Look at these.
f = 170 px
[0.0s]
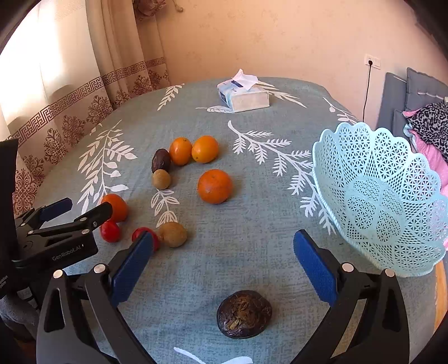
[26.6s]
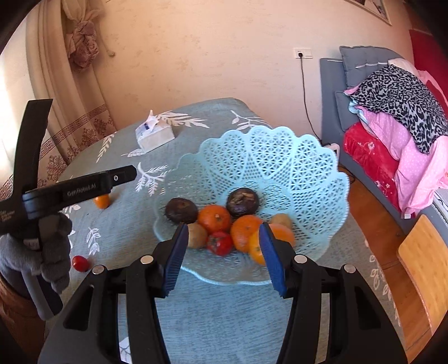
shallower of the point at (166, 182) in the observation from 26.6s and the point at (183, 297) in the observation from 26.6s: The point at (183, 297) in the observation from 26.6s
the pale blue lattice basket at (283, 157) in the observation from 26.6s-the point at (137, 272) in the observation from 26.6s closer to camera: The point at (137, 272) in the observation from 26.6s
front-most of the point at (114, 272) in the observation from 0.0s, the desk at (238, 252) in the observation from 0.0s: The point at (114, 272) in the observation from 0.0s
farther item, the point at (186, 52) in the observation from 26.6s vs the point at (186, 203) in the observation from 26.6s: The point at (186, 52) in the observation from 26.6s
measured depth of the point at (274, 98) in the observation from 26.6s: 116.9 cm
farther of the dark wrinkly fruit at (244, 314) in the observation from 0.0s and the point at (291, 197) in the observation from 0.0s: The point at (291, 197) in the observation from 0.0s
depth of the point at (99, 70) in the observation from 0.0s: 44.3 cm
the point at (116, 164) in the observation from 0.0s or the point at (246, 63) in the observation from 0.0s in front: The point at (116, 164) in the observation from 0.0s
